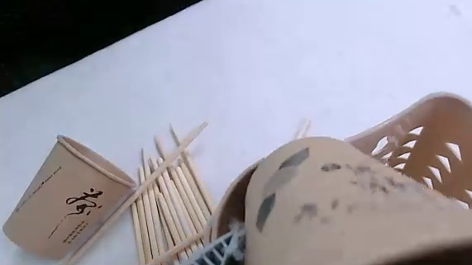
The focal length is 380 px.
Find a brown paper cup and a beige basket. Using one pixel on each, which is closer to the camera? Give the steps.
Brown paper cup: pixel (76, 189), depth: about 28.2 cm
Beige basket: pixel (440, 142), depth: about 21.4 cm
Depths: 21.4 < 28.2
Closer: beige basket
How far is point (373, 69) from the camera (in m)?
0.342
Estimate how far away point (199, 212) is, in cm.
31.8
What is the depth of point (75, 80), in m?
0.351
